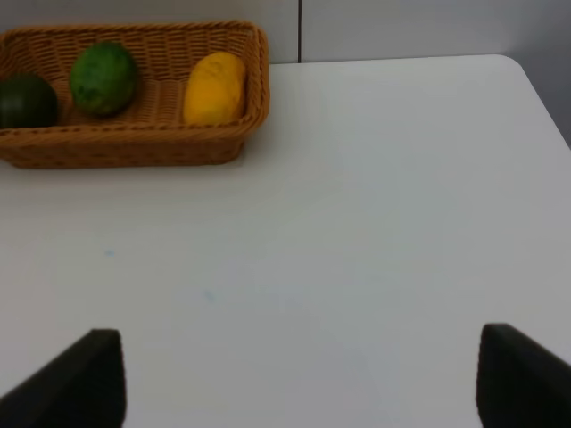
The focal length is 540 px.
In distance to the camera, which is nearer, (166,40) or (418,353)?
(418,353)

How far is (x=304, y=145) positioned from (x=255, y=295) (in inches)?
7.51

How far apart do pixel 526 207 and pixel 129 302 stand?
0.354 metres

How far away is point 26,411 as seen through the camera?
8.4cm

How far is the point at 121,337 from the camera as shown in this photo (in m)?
0.405

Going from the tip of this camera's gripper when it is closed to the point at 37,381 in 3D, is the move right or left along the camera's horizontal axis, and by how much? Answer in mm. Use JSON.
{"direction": "left", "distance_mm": 47}

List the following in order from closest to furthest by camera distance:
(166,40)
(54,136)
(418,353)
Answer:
(418,353)
(54,136)
(166,40)

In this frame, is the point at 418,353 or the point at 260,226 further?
the point at 260,226

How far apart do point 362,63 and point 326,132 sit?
0.459 feet

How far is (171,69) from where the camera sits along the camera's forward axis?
2.038ft

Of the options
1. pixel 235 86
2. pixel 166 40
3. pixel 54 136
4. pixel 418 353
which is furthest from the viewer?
pixel 166 40

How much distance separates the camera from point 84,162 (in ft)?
1.715

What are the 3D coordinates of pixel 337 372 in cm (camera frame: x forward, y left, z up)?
(38.2, -3.7, -11.0)

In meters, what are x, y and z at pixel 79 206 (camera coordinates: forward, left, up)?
(0.500, 0.189, 0.010)

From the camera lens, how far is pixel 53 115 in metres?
0.552

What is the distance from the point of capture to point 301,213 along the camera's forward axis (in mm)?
488

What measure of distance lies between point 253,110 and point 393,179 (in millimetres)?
149

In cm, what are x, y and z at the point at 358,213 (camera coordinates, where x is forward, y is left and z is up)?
(48.6, -6.6, 0.4)

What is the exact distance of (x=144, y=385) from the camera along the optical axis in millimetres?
379

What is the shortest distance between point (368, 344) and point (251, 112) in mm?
239

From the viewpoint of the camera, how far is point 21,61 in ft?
1.948

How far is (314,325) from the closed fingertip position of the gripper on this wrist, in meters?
0.293

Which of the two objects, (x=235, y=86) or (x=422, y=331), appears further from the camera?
(x=235, y=86)

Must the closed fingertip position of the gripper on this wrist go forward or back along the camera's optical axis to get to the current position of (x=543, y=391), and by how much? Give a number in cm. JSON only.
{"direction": "back", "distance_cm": 2.8}

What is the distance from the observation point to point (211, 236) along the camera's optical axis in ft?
1.549

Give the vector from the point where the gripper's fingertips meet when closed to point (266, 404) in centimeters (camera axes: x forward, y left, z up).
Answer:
(24.7, 1.7, -9.6)

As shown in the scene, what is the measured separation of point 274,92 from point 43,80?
0.801 feet
